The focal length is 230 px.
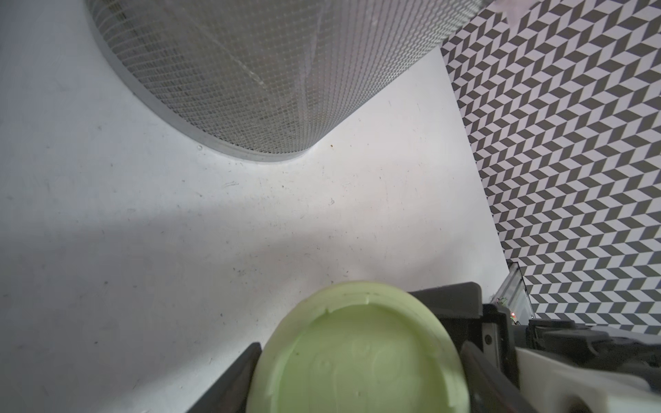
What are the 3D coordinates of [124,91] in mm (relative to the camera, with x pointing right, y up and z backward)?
(-150, 81, -155)

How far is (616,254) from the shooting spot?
48.6 cm

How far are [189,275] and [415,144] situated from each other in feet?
1.240

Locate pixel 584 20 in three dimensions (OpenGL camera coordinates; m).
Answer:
(0.466, 0.370, -0.456)

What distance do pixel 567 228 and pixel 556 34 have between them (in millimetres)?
392

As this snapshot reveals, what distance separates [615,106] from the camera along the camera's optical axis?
45.0cm

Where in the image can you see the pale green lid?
[357,351]

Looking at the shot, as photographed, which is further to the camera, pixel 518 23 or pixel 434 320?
pixel 518 23

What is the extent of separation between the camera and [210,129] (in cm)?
17.2

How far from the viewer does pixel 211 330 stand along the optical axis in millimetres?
157

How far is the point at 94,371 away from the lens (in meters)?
0.120

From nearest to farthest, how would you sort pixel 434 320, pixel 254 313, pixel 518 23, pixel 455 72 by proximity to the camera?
pixel 434 320
pixel 254 313
pixel 518 23
pixel 455 72

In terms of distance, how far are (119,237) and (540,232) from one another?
29.42 inches

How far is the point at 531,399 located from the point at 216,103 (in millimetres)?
242

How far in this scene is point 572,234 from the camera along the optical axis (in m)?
0.529

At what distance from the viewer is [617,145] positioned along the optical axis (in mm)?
456

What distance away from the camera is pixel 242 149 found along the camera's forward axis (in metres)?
0.191

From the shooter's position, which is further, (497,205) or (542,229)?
(497,205)
